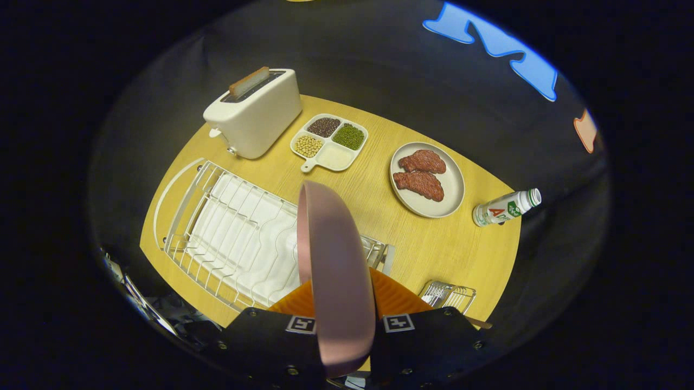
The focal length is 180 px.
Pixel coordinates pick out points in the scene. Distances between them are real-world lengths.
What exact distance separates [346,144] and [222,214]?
13.18 inches

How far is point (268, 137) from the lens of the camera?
1.141 ft

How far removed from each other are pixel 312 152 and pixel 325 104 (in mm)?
217

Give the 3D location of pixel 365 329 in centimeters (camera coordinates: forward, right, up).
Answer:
(6.1, 0.6, -6.7)

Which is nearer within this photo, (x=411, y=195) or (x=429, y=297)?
(x=429, y=297)

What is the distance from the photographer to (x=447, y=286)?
0.284 metres

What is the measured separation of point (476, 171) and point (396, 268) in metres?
0.399

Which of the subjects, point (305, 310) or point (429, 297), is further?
point (429, 297)

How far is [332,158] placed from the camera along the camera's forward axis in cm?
38.0

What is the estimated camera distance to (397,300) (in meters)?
0.087

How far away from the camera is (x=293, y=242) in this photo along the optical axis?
1.039ft

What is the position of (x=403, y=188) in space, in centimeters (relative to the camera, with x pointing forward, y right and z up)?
(36.8, 10.6, 3.2)

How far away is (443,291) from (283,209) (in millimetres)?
378

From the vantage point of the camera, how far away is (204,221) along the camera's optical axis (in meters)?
0.296

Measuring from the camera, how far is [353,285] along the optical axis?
0.077 meters

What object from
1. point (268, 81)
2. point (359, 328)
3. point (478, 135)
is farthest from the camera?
point (478, 135)

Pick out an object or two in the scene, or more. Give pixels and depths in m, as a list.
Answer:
- dish rack [227,238]: 0.297 m
- basket [450,295]: 0.242 m
- plate [333,271]: 0.079 m

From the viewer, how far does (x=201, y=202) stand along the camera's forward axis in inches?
12.01
